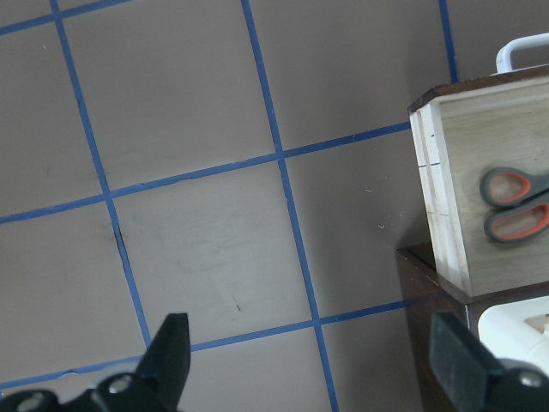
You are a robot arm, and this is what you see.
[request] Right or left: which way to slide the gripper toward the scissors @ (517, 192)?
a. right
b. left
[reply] a
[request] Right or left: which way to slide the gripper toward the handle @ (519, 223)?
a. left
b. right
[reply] b
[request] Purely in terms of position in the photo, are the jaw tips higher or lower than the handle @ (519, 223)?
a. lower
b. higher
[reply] a
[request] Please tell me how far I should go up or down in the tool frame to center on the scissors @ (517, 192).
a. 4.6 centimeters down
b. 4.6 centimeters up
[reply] b
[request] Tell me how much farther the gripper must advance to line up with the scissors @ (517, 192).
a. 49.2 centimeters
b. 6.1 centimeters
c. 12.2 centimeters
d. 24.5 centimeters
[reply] d
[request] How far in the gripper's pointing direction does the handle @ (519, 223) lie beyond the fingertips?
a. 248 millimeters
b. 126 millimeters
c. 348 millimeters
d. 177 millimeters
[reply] a
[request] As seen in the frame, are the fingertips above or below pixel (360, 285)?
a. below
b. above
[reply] a
